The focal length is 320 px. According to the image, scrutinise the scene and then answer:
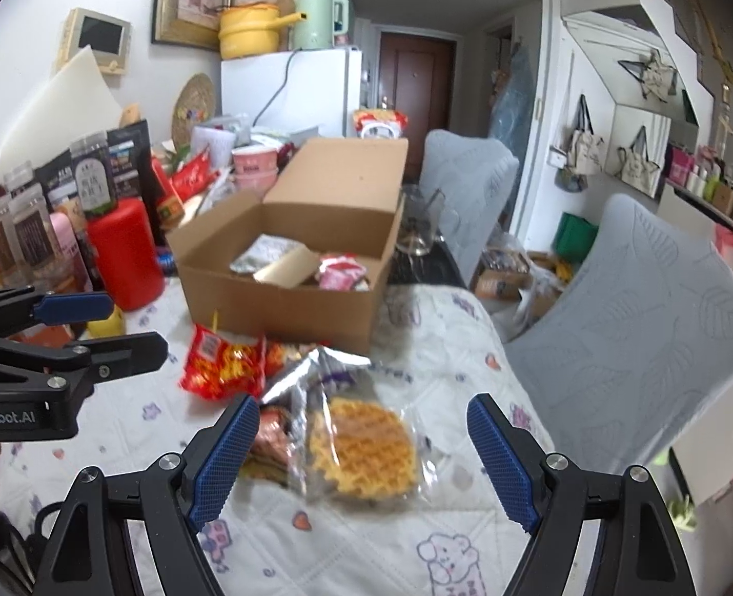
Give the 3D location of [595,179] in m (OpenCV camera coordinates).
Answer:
(1.548, -0.818, 1.616)

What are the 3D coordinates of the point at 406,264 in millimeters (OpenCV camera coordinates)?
(66, -55, 525)

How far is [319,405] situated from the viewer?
237 mm

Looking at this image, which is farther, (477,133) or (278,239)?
(477,133)

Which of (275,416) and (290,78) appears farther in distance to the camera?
(290,78)

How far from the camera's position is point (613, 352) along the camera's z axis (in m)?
0.427

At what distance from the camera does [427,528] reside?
18.9cm

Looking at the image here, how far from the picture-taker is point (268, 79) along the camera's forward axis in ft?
2.837

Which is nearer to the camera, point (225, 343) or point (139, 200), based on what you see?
point (225, 343)

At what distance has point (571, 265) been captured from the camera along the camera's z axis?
184.3 centimetres

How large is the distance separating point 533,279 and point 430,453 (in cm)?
163.5

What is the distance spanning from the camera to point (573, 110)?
54.63 inches

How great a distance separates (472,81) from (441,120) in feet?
2.582

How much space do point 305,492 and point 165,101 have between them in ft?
3.416

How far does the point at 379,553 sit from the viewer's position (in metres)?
0.166

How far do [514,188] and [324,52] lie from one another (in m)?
1.503

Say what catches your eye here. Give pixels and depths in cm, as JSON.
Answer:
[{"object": "waffle pack", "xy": [360, 451], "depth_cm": 21.0}]

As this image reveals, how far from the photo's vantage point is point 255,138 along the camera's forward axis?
687 millimetres
